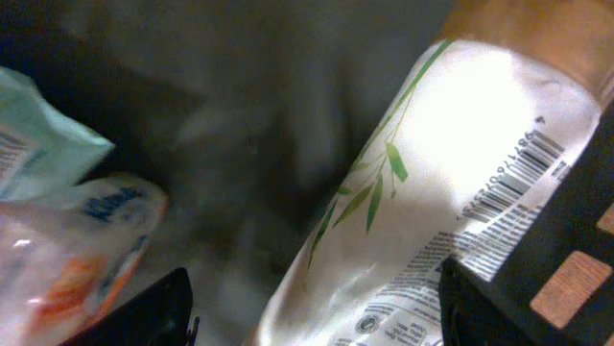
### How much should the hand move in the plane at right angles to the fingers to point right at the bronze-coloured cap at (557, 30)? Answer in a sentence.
Aligning the claw with the bronze-coloured cap at (557, 30) in the end effector's frame takes 5.6 cm right and 7.1 cm up.

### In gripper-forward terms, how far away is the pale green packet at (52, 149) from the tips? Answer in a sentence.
The approach-axis offset between the TCP and the pale green packet at (52, 149) is 1.0 cm.

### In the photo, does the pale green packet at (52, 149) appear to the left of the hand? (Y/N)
Y

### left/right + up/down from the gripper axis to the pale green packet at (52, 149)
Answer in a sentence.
To line the gripper up with the pale green packet at (52, 149) in its own frame, it should move 7.1 cm left and 4.0 cm up.

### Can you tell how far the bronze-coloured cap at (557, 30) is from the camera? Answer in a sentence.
The camera is separated from the bronze-coloured cap at (557, 30) by 6.7 cm.

